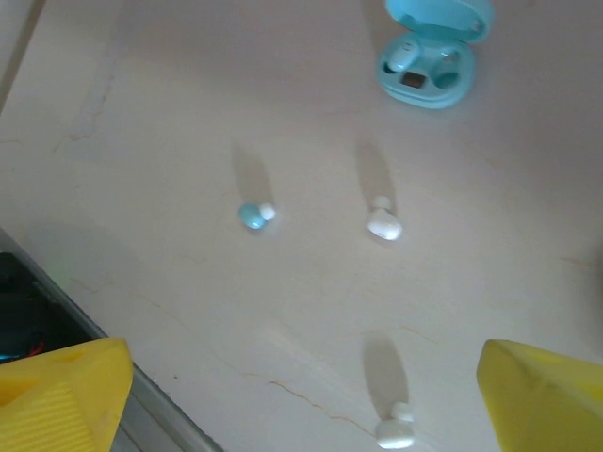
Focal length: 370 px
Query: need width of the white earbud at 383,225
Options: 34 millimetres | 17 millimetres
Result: 17 millimetres
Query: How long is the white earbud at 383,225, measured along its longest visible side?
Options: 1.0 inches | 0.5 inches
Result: 1.0 inches
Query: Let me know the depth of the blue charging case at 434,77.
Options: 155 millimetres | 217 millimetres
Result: 217 millimetres
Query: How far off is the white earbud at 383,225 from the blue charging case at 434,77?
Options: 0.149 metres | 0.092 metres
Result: 0.092 metres
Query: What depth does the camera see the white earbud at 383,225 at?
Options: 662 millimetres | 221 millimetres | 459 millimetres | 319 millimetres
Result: 221 millimetres
